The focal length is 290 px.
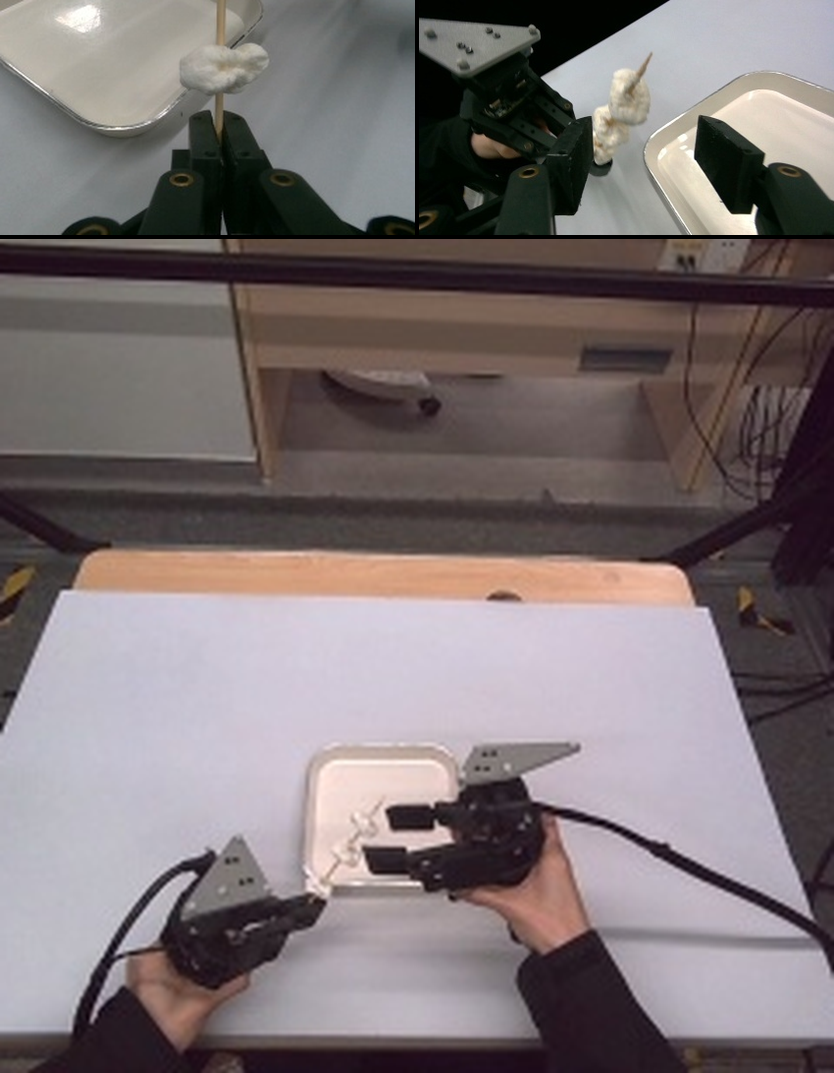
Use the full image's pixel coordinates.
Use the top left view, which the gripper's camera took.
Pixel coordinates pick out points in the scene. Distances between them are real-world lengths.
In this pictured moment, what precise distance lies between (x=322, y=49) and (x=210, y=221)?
169mm

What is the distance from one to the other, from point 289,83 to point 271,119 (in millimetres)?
33

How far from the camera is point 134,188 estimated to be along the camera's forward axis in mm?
127

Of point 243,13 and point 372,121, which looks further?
point 243,13

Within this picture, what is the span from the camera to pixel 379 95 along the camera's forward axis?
188 mm

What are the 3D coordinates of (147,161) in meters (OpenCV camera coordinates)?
(-0.029, 0.022, 0.135)

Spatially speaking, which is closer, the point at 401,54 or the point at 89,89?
the point at 89,89

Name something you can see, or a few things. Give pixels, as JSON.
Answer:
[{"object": "thin wooden skewer", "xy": [220, 20]}]

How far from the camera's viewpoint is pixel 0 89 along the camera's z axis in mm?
145

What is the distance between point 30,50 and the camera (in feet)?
0.533

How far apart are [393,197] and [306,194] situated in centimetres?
10.7

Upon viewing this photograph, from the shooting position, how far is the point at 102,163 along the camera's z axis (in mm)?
131

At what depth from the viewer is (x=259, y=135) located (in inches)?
6.10

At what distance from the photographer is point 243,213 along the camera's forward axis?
7.7 cm

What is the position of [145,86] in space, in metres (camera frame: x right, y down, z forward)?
(-0.036, -0.018, 0.160)

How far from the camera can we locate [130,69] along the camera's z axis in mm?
165

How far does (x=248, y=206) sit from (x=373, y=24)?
22.1 cm

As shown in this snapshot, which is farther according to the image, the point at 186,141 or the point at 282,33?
the point at 282,33
